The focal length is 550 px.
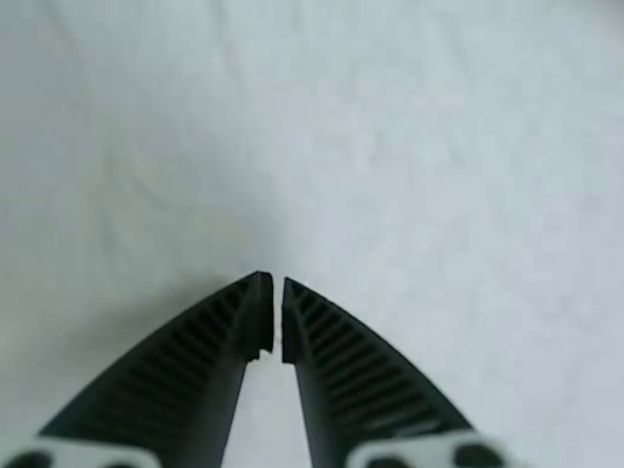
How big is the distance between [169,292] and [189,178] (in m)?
0.03

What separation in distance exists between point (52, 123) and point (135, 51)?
25 mm

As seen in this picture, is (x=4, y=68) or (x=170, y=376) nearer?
(x=170, y=376)

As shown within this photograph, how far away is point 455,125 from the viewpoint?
5.54 inches

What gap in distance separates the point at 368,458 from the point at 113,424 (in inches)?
1.54

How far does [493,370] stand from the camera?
0.478ft

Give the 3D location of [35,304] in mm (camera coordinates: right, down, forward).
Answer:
(-63, 16, 124)

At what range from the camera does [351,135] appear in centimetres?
13.6

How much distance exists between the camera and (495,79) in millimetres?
142

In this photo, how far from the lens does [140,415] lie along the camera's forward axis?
0.09 metres

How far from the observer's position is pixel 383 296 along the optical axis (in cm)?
13.9

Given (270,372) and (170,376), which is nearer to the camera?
(170,376)

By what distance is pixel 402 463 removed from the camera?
0.08 meters

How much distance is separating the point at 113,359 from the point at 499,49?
0.12 metres

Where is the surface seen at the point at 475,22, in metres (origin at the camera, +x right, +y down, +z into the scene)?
(0.042, -0.055, 0.140)

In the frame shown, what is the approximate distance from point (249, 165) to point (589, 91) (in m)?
0.09

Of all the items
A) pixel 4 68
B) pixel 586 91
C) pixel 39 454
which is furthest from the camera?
pixel 586 91

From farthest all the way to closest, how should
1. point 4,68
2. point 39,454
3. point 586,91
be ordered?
point 586,91 > point 4,68 > point 39,454

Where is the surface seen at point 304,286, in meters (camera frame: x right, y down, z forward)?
(-0.002, 0.012, 0.122)

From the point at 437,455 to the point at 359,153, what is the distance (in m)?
0.08

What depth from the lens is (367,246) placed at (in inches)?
5.43

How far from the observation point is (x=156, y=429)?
0.279ft
